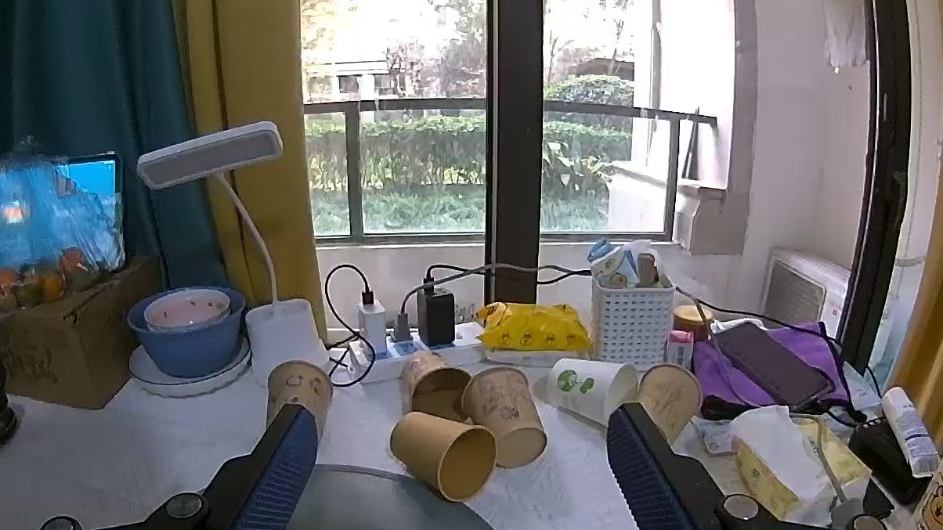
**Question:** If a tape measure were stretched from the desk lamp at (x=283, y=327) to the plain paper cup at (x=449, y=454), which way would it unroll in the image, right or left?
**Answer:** Right.

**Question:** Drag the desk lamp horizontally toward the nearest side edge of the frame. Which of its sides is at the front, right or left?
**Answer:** Left.

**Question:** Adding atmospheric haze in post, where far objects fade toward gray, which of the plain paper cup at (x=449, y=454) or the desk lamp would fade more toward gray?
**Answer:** The desk lamp.

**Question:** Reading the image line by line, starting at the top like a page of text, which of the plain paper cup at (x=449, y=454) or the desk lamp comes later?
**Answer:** The plain paper cup.

